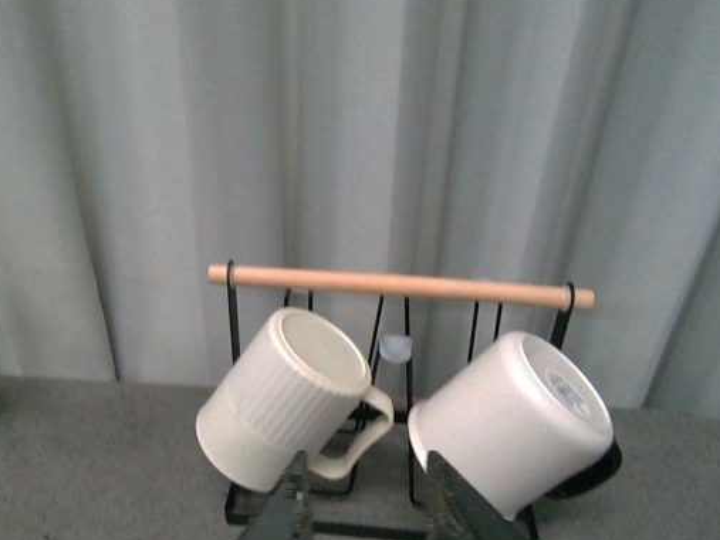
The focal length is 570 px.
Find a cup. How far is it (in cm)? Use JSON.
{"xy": [300, 377], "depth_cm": 32.0}
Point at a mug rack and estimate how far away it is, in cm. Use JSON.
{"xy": [243, 505], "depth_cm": 42.3}
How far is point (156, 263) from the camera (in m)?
0.50
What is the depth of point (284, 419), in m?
0.33
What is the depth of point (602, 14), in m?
0.39
